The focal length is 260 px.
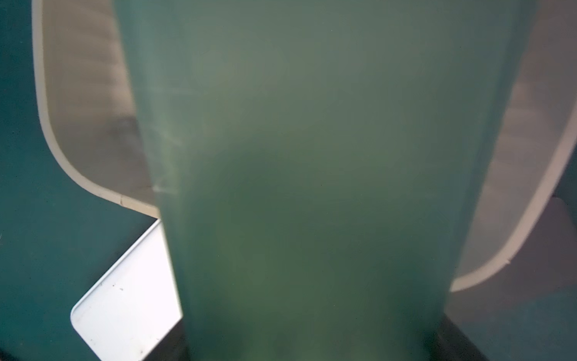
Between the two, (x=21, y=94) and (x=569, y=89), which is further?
(x=21, y=94)

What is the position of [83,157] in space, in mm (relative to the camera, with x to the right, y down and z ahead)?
(-151, -16, 198)

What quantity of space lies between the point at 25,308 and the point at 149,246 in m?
0.202

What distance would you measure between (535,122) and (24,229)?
0.466 metres

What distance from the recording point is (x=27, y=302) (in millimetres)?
309

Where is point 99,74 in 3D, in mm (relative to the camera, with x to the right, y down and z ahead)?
(-152, -79, 214)

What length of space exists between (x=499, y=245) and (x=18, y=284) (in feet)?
1.529

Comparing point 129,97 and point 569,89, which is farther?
point 129,97

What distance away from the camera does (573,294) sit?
0.214 meters

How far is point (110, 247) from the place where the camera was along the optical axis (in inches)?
10.88

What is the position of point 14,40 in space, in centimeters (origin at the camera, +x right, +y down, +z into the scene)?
(-26.0, -12.4, 25.5)

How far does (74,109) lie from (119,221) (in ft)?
0.367

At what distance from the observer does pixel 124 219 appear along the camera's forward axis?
0.880ft

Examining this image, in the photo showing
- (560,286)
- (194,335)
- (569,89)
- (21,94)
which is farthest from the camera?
(21,94)

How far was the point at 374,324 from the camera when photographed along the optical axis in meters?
0.063

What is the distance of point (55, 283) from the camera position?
11.68 inches

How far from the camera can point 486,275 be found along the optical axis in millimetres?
164

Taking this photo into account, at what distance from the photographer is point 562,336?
0.729 feet

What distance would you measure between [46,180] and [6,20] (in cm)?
14.3

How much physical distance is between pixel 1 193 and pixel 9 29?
0.503 feet

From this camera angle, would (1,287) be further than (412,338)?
Yes

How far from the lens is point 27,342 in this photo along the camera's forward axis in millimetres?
320

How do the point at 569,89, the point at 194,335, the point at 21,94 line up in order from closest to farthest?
the point at 194,335, the point at 569,89, the point at 21,94
